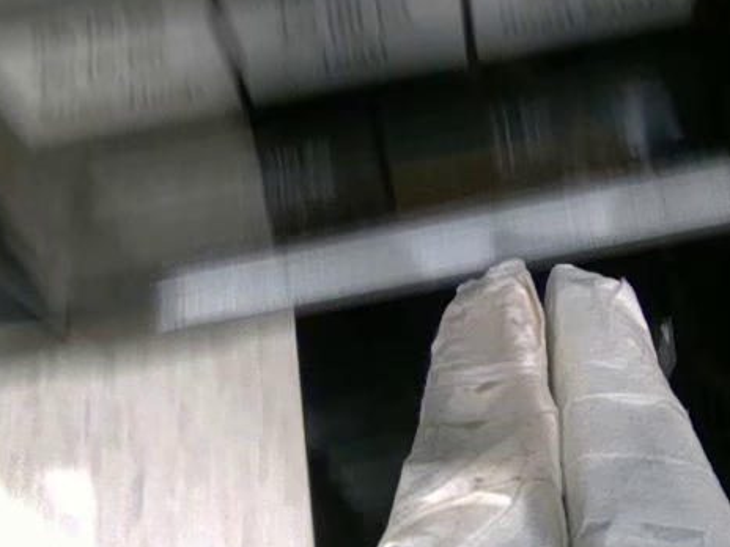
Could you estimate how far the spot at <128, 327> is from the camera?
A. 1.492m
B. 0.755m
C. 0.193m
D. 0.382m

C.

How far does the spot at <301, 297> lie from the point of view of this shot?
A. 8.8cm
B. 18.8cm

B.

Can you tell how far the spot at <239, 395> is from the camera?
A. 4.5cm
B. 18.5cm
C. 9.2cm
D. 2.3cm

B.

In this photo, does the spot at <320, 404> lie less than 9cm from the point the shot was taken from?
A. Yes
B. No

B.

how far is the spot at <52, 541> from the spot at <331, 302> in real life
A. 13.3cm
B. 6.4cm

B.

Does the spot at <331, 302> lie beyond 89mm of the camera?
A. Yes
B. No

A.

